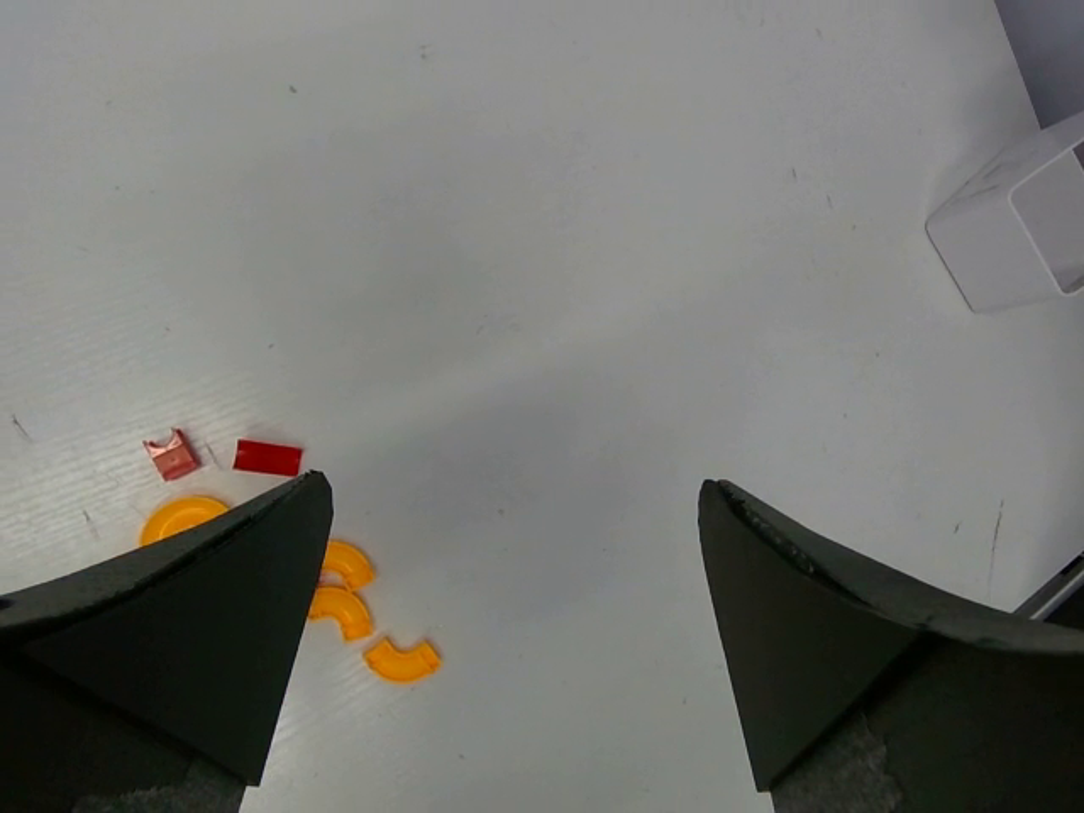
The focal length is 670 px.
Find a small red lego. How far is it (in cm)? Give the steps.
Pixel: (265, 458)
Endpoints: (237, 454), (300, 462)
Size in the image = √((300 − 237)² + (462 − 454)²) = 64 px
Actual size ≈ 3.2 cm
Depth = focal length × actual size / size in the image = 670 × 3.2 / 64 = 33.5 cm
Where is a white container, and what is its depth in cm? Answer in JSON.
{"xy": [1006, 236], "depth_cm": 48.3}
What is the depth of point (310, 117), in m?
0.373
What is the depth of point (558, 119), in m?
0.426
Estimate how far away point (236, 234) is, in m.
0.356
